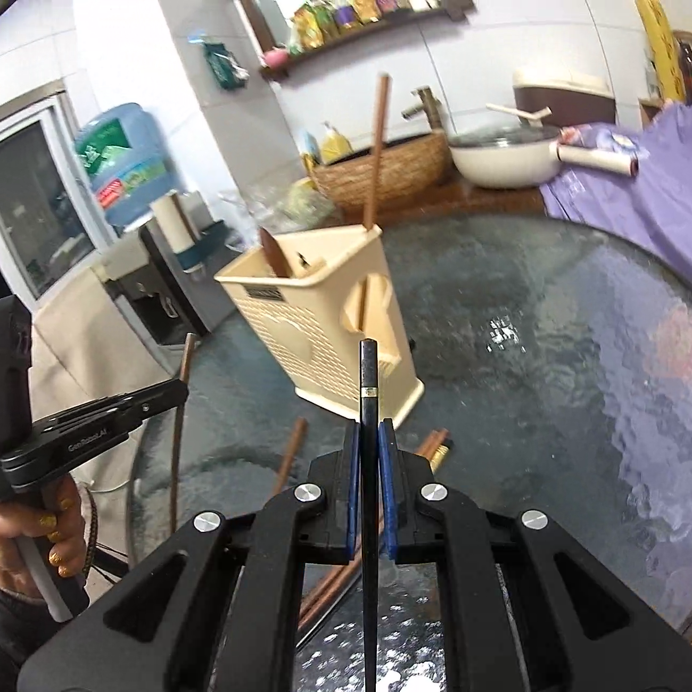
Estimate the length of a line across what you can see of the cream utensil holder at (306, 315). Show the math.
True size ≈ 17.5 cm
Opposite edges: (292, 233), (342, 416)
Size in the image = √((342 - 292)² + (416 - 233)²) = 190 px
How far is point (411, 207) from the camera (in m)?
0.715
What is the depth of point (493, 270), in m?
0.414
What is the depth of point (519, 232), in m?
0.476
